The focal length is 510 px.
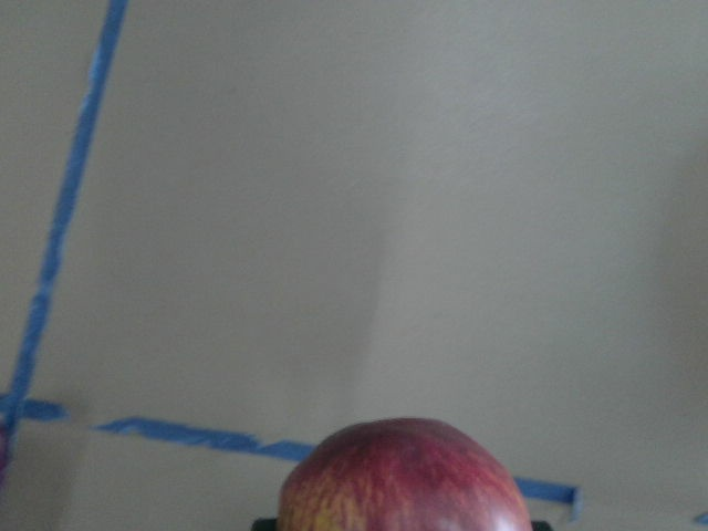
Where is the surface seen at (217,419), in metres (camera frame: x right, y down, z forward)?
(-0.074, 0.084, 0.275)

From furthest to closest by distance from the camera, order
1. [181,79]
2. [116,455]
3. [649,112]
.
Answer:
[649,112] > [181,79] > [116,455]

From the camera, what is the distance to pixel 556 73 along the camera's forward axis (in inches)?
12.27

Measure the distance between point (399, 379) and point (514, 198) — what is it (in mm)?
125

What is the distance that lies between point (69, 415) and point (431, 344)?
0.650 feet

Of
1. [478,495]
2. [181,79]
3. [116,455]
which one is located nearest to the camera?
[478,495]

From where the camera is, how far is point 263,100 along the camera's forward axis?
296mm

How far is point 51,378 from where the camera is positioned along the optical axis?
0.270 m

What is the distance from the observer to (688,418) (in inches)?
11.65

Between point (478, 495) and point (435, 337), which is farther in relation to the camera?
point (435, 337)

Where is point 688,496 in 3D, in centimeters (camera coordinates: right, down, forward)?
(19.1, 13.3, 29.1)

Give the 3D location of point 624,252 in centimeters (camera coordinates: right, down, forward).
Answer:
(16.0, -0.7, 30.4)

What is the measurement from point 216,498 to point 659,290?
0.913 ft

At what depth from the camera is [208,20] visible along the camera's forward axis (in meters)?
0.297

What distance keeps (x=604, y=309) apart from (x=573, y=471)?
9.4 cm

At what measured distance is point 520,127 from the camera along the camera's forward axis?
0.306 m

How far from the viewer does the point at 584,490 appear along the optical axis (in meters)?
0.287

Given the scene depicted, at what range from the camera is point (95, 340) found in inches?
10.80

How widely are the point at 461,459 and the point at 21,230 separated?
0.258 meters

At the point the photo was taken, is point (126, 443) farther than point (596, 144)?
No

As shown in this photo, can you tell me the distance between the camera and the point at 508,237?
29.9 centimetres

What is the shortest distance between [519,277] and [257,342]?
0.506ft

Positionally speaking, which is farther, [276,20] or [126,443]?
[276,20]
